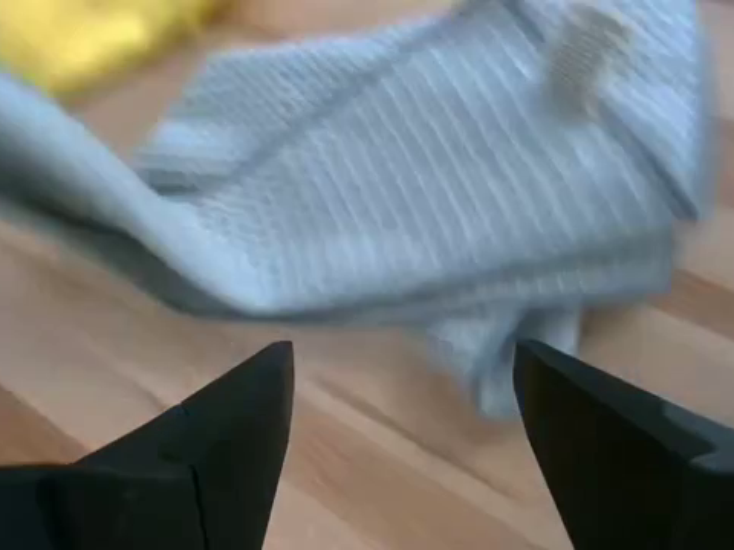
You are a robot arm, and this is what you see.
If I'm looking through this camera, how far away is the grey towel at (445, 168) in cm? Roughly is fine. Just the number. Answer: 21
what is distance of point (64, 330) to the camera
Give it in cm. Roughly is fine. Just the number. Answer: 26
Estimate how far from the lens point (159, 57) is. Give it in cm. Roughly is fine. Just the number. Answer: 26
